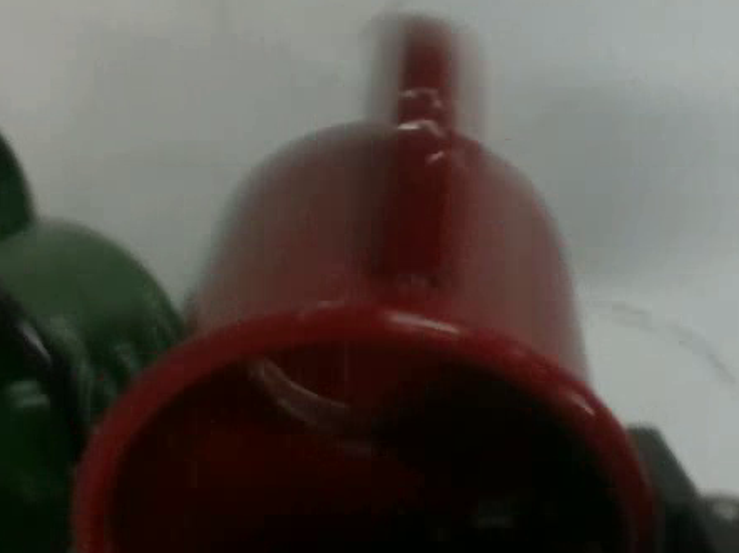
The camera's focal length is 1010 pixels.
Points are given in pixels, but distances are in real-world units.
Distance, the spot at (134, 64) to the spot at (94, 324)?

Roughly 3.2 in.

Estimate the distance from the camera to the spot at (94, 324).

It's 9.4 in away.

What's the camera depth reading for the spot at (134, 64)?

I'd estimate 11.2 in.

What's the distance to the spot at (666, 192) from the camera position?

I'd estimate 10.4 in.

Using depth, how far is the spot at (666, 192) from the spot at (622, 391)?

2.2 in or so.

